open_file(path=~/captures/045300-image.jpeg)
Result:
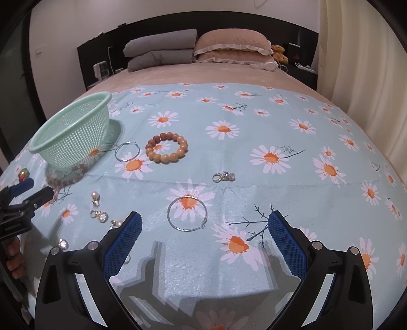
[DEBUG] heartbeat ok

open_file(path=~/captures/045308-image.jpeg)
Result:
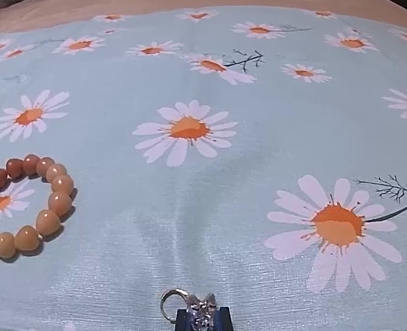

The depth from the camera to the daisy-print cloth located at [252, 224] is 14.1 cm.
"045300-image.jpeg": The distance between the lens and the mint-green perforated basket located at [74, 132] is 17.2 cm.
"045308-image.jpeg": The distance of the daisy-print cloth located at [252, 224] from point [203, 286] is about 3.6 cm.
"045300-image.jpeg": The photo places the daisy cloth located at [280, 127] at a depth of 27.8 cm.
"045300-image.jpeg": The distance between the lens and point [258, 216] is 15.7 cm.
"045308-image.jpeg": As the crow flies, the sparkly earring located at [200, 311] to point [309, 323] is 4.0 cm.
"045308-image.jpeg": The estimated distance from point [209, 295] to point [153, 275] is 2.4 cm.
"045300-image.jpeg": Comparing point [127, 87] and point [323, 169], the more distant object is point [127, 87].
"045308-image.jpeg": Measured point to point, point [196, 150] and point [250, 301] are 9.1 cm apart.
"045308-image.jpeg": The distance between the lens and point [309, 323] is 10.5 cm.
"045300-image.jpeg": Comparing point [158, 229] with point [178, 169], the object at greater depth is point [178, 169].
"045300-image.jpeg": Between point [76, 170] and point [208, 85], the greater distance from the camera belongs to point [208, 85].
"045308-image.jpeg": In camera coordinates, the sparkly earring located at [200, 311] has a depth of 11.0 cm.
